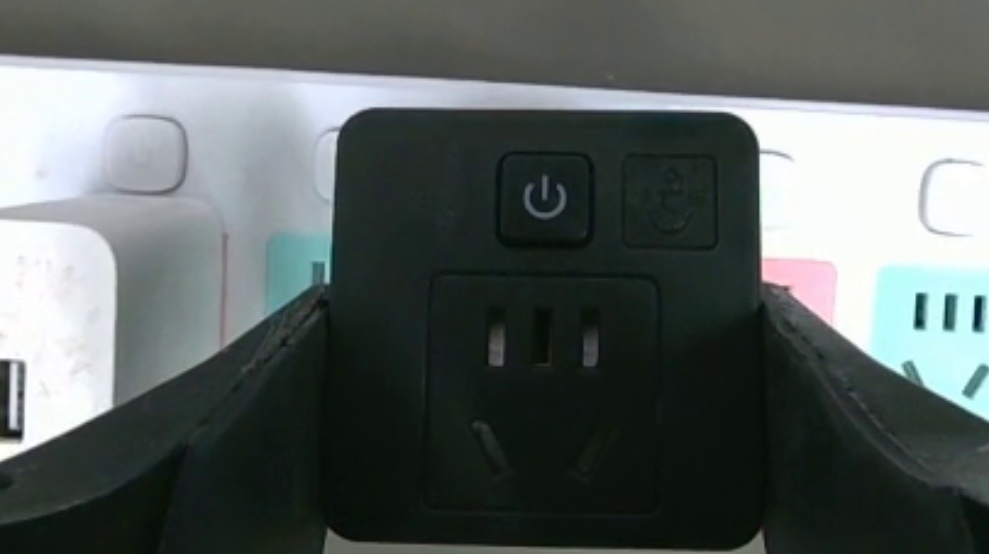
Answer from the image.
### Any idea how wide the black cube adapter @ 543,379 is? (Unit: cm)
~5.5 cm

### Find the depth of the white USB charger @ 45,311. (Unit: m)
~0.137 m

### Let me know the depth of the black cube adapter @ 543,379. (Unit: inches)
~4.8 in

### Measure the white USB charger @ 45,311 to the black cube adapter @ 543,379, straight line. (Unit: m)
~0.074 m

